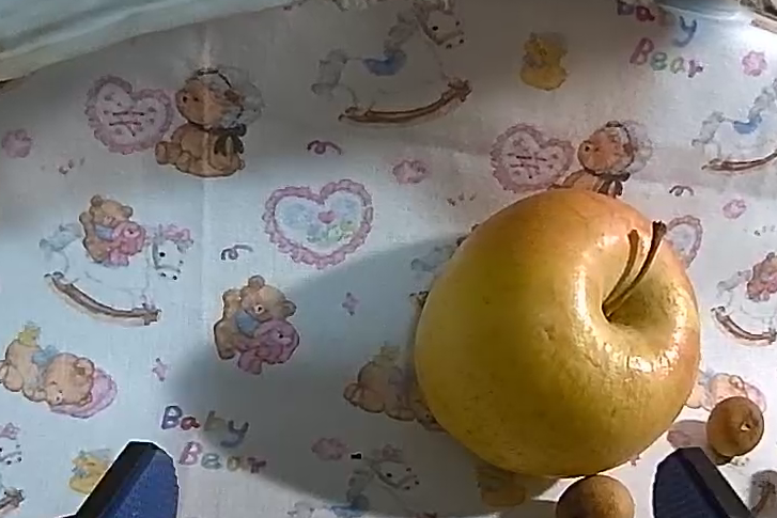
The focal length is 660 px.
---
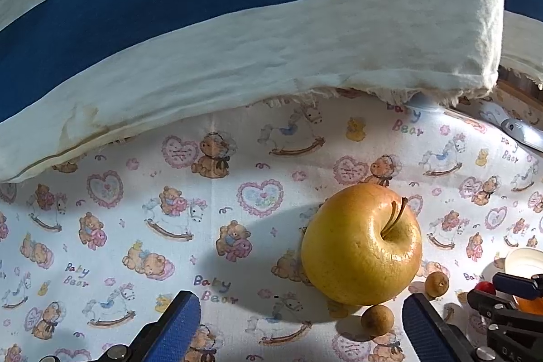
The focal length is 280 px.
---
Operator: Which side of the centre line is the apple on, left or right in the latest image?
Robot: right
